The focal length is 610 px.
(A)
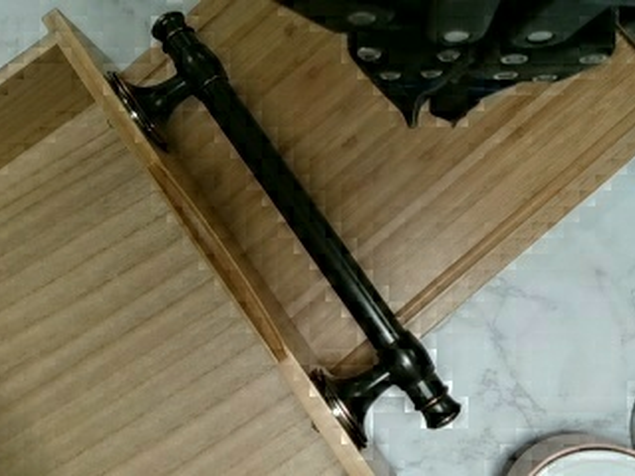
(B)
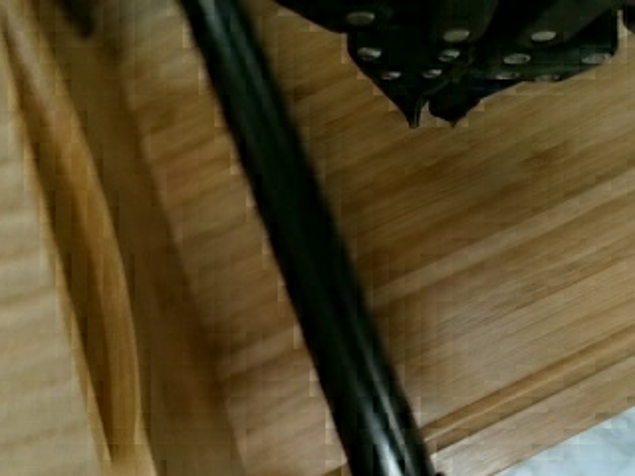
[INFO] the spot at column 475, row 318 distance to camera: 23.5 cm
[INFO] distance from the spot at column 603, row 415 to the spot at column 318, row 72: 17.6 cm
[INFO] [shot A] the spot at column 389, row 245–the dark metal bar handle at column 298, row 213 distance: 8.8 cm
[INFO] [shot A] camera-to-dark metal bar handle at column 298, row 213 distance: 38.4 cm
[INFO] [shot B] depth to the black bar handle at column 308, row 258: 18.3 cm
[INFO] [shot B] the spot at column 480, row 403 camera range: 22.7 cm
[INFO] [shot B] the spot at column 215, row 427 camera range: 20.6 cm
